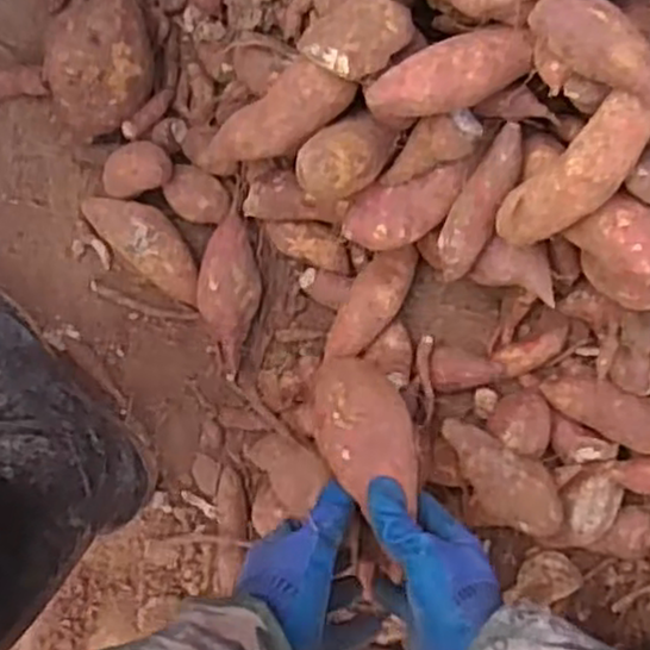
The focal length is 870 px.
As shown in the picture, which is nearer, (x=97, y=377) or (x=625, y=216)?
(x=625, y=216)

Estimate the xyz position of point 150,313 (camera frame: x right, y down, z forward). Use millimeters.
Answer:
(-141, -10, 707)

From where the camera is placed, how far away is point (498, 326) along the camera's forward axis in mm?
692

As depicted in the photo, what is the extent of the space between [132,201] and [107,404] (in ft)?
0.562

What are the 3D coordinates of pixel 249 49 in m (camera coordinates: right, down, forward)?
(-0.049, -0.179, 0.554)

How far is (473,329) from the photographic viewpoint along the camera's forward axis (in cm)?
69.9

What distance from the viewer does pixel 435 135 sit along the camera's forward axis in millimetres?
528

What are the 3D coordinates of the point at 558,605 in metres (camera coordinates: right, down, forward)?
(0.186, 0.222, 0.705)

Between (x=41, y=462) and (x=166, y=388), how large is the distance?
0.527 ft

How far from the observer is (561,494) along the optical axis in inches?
25.34

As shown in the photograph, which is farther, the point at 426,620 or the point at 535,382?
the point at 535,382

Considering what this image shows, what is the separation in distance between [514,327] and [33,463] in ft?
1.200

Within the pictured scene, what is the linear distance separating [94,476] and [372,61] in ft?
1.117

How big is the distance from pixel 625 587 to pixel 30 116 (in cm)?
61.1

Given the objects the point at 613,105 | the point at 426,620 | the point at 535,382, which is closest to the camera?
the point at 613,105

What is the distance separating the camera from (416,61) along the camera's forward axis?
18.80 inches

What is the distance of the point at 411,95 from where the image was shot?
0.476 m

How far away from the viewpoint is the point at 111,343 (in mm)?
714

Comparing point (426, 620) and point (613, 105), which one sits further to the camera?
point (426, 620)

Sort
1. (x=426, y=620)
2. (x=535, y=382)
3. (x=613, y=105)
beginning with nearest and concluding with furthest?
1. (x=613, y=105)
2. (x=426, y=620)
3. (x=535, y=382)

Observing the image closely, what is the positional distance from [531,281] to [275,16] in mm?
247

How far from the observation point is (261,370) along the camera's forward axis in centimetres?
70.4

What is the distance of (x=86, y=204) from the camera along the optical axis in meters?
0.694
